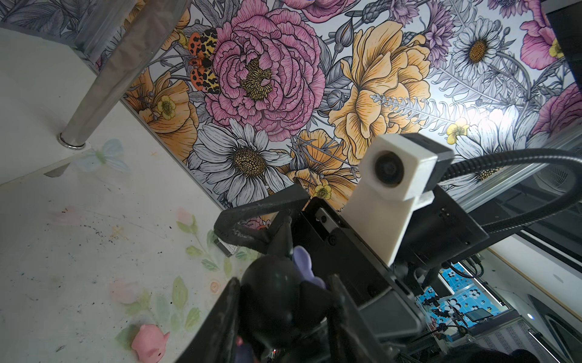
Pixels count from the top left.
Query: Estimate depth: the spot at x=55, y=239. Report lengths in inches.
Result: 10.7 in
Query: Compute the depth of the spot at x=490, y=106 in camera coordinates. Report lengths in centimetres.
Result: 55.9 cm
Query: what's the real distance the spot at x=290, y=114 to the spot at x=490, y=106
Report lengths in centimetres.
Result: 54.8 cm
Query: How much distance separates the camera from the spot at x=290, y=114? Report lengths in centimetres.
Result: 60.3 cm
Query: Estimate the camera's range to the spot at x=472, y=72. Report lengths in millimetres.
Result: 539 mm
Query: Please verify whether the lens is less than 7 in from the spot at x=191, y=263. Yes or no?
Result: no
